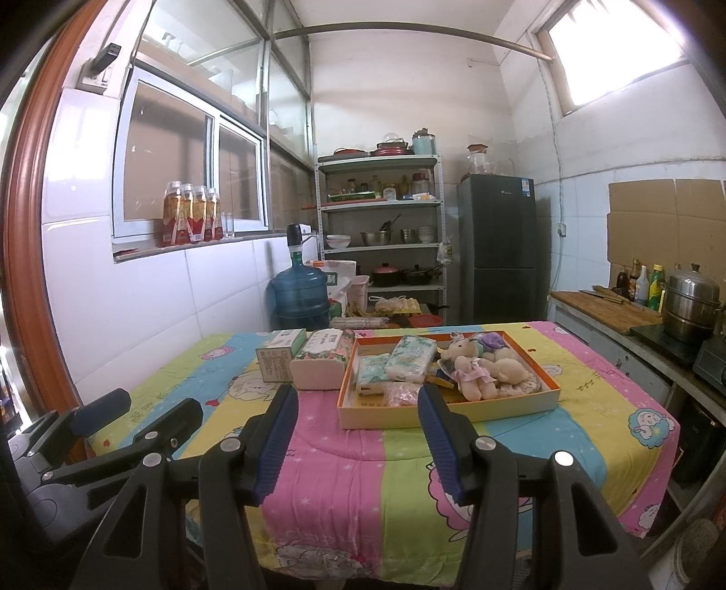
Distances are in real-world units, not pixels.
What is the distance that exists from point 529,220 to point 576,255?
1.501 feet

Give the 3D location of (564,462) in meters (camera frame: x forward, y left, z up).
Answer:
(0.061, -0.065, -0.046)

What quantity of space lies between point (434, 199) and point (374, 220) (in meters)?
0.596

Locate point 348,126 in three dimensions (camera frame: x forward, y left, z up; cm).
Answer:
(218.3, 10.7, 180.3)

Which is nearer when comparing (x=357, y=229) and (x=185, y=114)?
(x=185, y=114)

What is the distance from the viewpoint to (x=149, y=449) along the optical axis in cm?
8.0

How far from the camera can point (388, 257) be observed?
2443 millimetres

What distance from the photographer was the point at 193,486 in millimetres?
64

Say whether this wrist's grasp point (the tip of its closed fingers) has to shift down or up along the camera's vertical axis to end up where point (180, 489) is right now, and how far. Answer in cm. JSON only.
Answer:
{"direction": "down", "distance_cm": 1.8}

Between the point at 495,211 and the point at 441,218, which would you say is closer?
the point at 495,211

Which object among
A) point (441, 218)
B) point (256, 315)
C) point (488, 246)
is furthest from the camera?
point (441, 218)

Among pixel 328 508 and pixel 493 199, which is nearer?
pixel 328 508

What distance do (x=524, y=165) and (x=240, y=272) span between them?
8.495 feet

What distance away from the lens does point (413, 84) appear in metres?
1.978

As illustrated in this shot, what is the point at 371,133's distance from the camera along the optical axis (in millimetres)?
2186

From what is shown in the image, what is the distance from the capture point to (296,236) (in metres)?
1.216

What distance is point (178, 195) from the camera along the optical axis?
60.1 centimetres

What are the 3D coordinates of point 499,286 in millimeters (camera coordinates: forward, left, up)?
(1959, -1081, 243)

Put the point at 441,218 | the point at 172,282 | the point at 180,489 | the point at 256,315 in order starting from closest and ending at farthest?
the point at 180,489 < the point at 172,282 < the point at 256,315 < the point at 441,218

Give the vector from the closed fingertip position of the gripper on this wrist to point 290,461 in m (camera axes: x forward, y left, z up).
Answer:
(0.150, 0.080, -0.126)

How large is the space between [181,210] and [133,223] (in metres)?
0.149

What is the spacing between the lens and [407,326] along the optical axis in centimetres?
148.8

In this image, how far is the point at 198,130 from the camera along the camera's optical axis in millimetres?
770

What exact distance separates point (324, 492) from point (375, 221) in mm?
2400

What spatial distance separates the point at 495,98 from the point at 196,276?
3054mm

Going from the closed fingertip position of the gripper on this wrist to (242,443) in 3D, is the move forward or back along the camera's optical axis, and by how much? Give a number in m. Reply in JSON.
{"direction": "back", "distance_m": 0.051}

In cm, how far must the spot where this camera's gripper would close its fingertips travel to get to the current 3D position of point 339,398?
22.5
